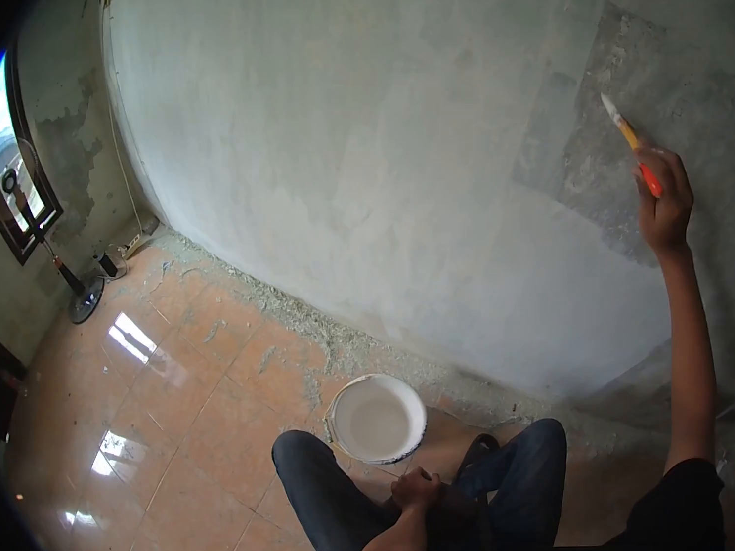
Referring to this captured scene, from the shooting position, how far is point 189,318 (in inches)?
50.05

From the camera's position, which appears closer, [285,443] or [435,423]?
[285,443]

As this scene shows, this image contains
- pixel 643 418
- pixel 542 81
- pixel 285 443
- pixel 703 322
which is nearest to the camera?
pixel 703 322

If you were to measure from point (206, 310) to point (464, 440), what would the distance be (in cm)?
123.8

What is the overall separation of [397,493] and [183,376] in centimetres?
105.2

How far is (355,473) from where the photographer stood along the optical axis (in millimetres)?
894

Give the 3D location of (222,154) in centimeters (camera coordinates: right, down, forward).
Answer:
(-47.4, -37.0, 82.7)

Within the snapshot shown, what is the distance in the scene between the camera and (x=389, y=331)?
1.126 m

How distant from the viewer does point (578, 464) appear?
0.827m

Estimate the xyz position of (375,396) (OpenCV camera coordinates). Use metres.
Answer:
(0.015, 0.389, 0.928)

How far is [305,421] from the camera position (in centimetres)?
100.8

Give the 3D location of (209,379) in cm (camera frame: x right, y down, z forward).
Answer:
(-67.8, 42.9, 109.5)

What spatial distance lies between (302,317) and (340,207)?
0.653m

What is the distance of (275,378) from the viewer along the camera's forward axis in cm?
111.2

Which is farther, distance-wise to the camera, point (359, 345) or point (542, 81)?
point (359, 345)

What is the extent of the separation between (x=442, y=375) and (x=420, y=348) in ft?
0.470

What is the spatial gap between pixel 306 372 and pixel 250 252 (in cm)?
54.0

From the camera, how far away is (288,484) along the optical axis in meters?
0.447

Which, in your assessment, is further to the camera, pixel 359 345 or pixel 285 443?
pixel 359 345

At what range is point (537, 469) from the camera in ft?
1.509

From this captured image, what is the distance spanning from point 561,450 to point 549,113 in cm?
67.6

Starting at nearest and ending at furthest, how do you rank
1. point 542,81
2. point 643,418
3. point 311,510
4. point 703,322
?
point 703,322 < point 542,81 < point 311,510 < point 643,418

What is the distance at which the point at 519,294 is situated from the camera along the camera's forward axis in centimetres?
67.2
